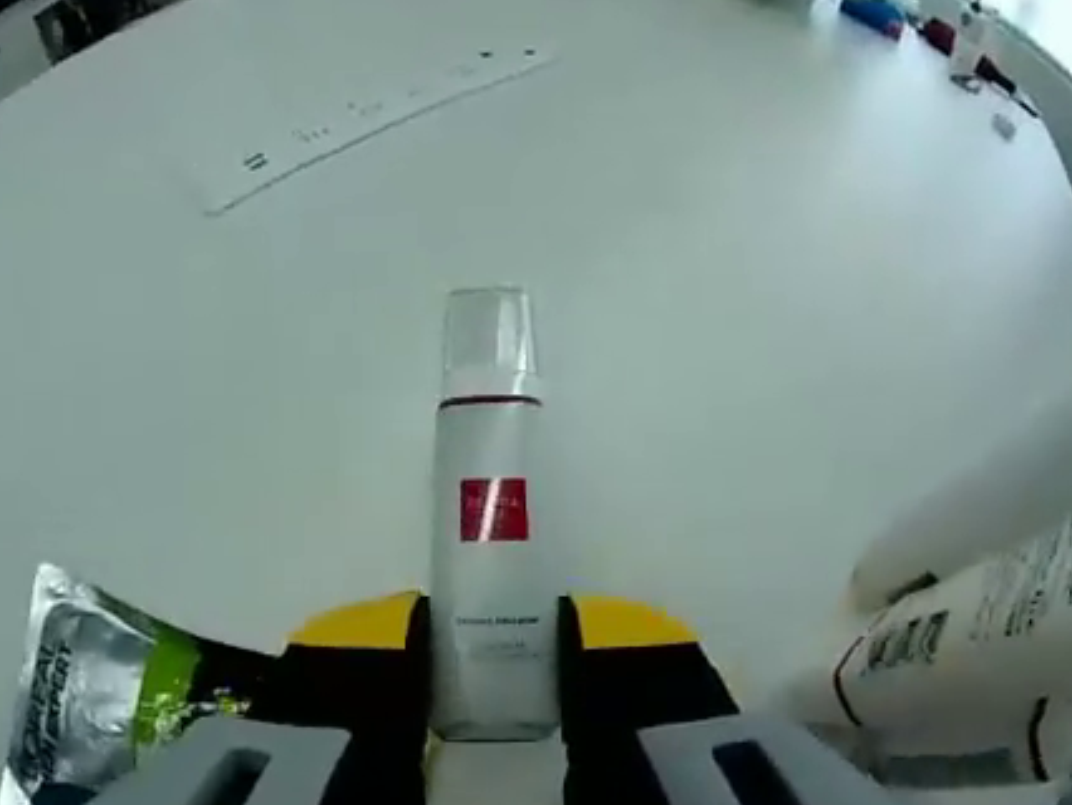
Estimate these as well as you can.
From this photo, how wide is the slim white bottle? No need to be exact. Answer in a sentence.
I'd say 2 centimeters.

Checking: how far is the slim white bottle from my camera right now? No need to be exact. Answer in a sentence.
It's 11 centimeters away.

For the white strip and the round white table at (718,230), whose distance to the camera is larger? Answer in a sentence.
The white strip is further away.

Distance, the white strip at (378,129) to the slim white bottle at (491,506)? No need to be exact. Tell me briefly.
roughly 26 centimeters

